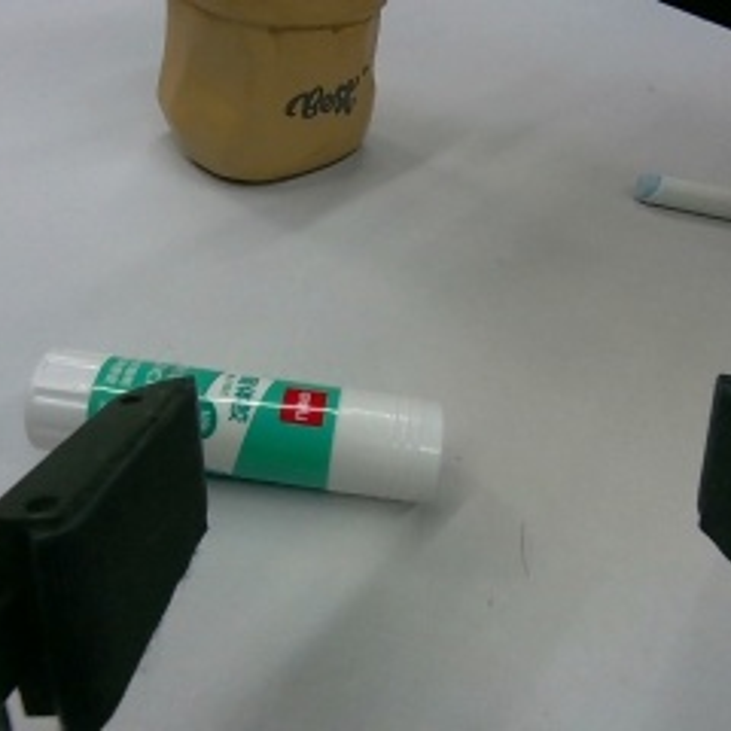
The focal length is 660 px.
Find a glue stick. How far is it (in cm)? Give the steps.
Pixel: (290, 434)
Endpoints: (227, 477), (242, 375)
Size in pixels = sqrt((242 - 227)^2 + (477 - 375)^2) = 103 px
True size: about 2.5 cm
Distance = focal length * true size / size in pixels = 660 * 2.5 / 103 = 16.0 cm
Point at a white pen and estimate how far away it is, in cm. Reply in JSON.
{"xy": [689, 196], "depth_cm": 28.6}
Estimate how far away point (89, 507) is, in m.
0.07
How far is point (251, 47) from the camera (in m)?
0.22
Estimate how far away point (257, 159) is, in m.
0.24
